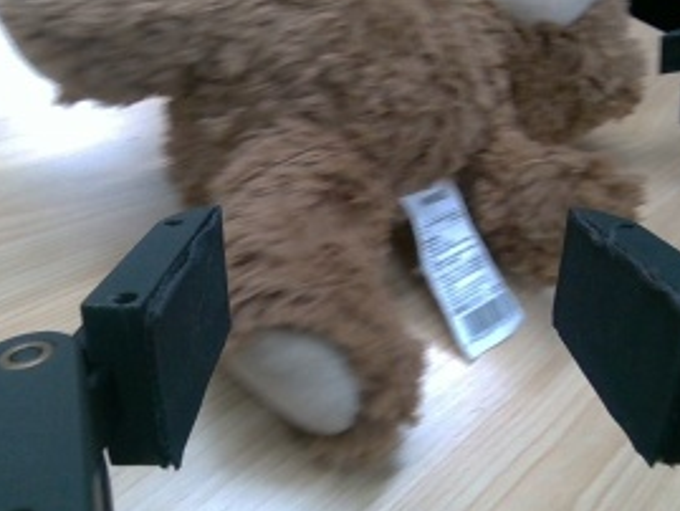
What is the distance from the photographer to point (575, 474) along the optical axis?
0.640 feet

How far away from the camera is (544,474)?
0.194 meters

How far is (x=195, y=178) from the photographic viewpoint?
231mm

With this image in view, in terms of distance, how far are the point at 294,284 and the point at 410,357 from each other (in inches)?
1.79

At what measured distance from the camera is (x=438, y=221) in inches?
9.23

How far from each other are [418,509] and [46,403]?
0.148 metres

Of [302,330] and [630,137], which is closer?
[302,330]

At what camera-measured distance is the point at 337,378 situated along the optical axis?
0.539 feet

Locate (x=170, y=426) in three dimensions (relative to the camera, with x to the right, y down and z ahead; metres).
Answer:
(-0.024, 0.024, 0.078)

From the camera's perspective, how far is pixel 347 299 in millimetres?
167

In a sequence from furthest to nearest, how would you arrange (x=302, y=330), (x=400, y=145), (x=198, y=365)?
1. (x=400, y=145)
2. (x=302, y=330)
3. (x=198, y=365)

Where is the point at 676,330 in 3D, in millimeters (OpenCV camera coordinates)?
(45, 10, 72)

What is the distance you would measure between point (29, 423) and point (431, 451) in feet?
0.521

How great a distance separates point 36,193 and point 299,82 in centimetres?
14.2

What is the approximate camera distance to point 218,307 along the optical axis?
0.100 meters

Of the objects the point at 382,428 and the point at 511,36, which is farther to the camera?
the point at 511,36

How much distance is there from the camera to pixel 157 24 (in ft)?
0.653

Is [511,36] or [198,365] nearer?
[198,365]

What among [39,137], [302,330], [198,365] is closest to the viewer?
[198,365]

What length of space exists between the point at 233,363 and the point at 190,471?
0.138ft

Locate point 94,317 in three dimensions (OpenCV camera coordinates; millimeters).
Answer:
(-32, 8, 72)

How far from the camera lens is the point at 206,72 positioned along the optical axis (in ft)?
0.675

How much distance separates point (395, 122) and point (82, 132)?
0.176 meters
